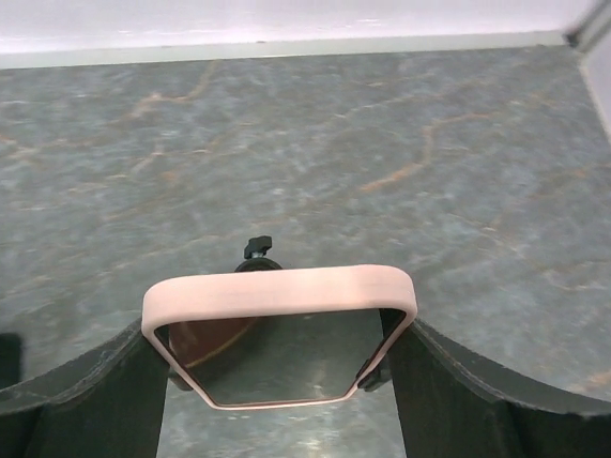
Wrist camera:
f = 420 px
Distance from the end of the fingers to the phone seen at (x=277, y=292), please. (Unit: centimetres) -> 4.1
